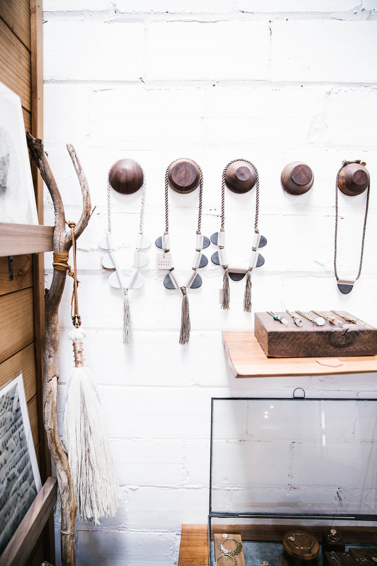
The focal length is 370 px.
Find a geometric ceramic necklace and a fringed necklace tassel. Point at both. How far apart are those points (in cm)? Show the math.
Geometric ceramic necklace: pixel (169, 263), depth ≈ 111.0 cm
Fringed necklace tassel: pixel (87, 433), depth ≈ 100.4 cm
Gap in the image plane ≈ 50.8 cm
Depth gap = 111.0 - 100.4 = 10.6 cm
Straight-line distance = sqrt(gap in the image plane^2 + depth gap^2) = sqrt(50.8^2 + 10.6^2) = 51.9 cm
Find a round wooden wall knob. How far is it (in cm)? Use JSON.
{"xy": [126, 176], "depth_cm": 107.1}
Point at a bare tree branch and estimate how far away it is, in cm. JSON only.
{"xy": [83, 192], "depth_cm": 95.6}
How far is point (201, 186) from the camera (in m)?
1.10
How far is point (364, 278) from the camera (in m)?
1.16
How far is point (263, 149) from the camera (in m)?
1.10
